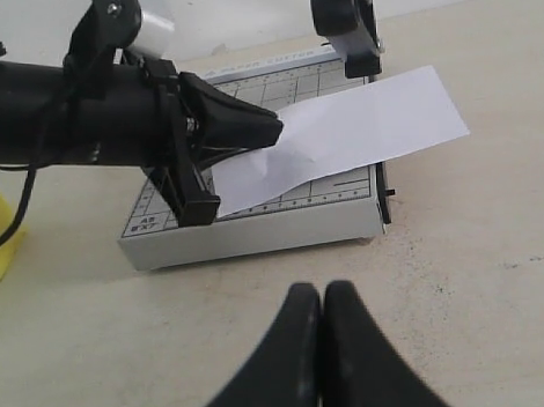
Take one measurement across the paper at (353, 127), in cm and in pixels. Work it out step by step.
Physical size ~ 17.7 cm
Endpoints: (212, 175), (448, 96)
Size in the image = sqrt((448 - 212)**2 + (175 - 96)**2) = 249 px
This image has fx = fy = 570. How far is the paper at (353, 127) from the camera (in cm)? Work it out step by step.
Depth = focal length * physical size / size in the image = 570 * 17.7 / 249 = 40.5 cm
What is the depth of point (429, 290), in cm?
33.5
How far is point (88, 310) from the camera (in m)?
0.40
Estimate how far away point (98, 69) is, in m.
0.28
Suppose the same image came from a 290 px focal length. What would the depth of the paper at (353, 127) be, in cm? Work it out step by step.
Depth = focal length * physical size / size in the image = 290 * 17.7 / 249 = 20.6 cm
